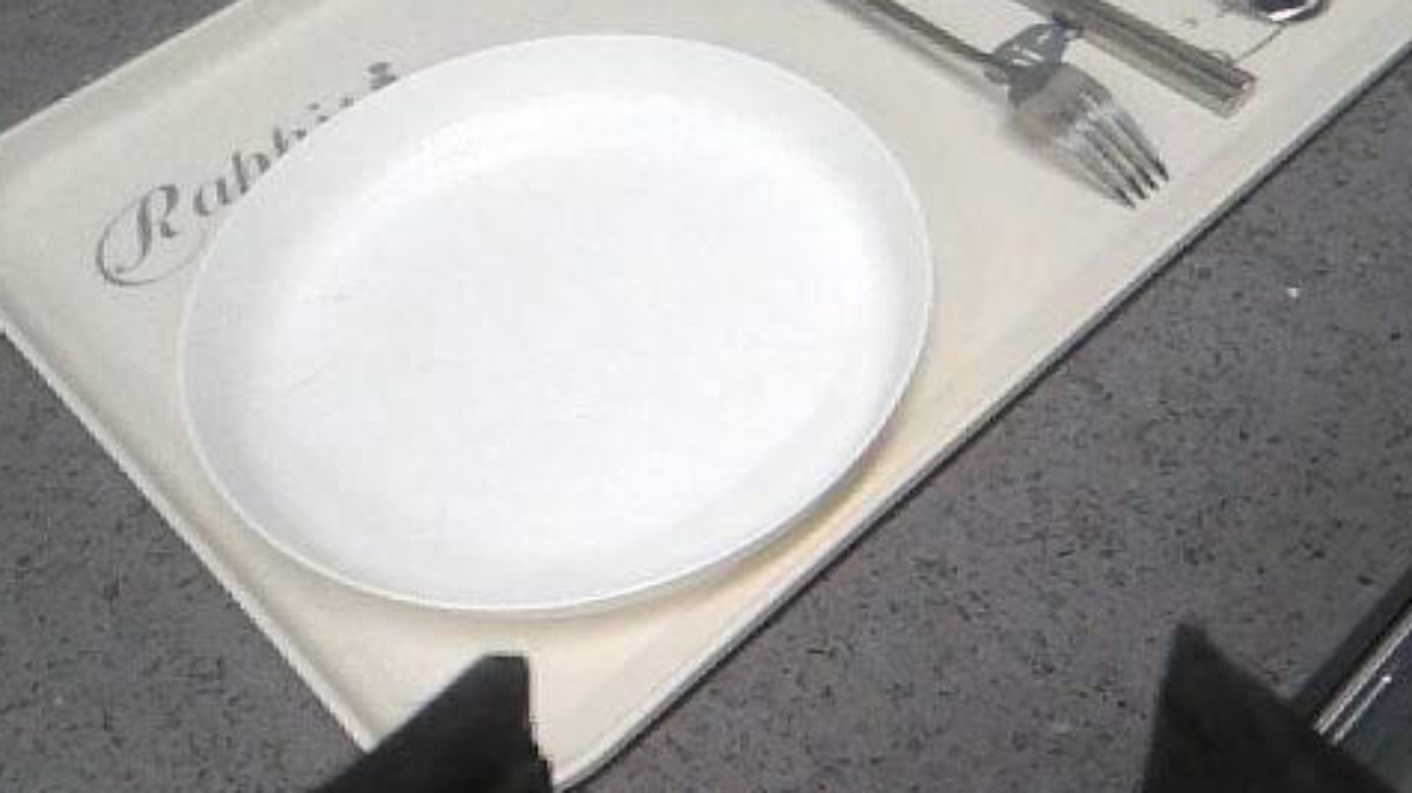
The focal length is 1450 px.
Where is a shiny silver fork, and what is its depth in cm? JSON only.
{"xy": [1071, 114], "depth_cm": 39.5}
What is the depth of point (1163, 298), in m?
0.38
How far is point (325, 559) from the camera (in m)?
0.33
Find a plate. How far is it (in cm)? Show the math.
Position in the image: (569, 316)
Opposite edges: (182, 323), (925, 323)
Span in pixels = 925 − 182 = 743 px
Physical span ≈ 18.2 cm
Depth = focal length × physical span / span in pixels = 1450 × 18.2 / 743 = 35.5 cm
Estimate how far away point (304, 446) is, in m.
0.36
